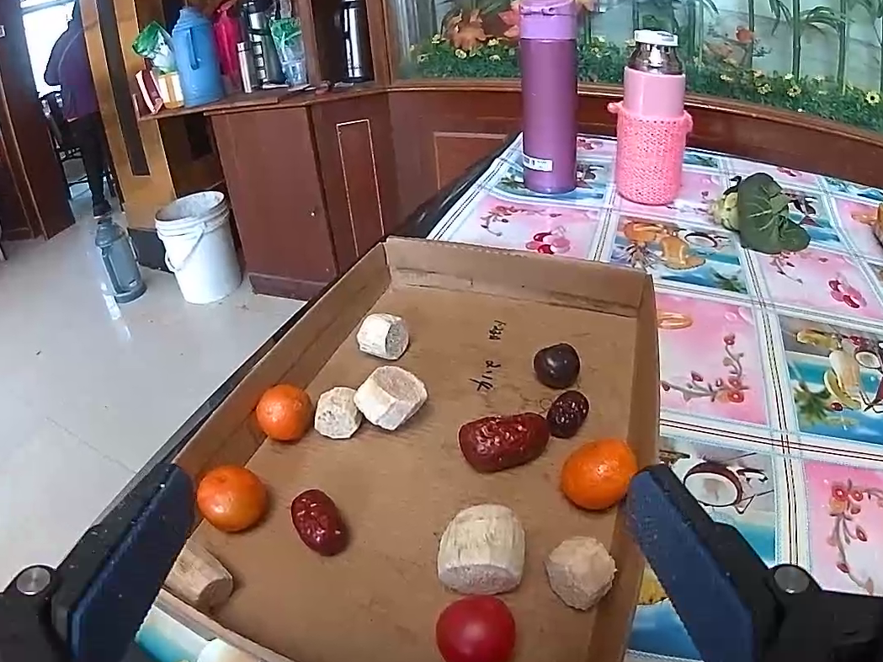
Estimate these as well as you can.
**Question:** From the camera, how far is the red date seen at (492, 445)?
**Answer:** 23.8 cm

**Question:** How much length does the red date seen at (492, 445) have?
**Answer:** 4.4 cm

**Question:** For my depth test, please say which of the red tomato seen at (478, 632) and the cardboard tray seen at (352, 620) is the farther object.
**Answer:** The cardboard tray

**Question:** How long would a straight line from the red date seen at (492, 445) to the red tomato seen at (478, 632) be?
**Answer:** 9.5 cm

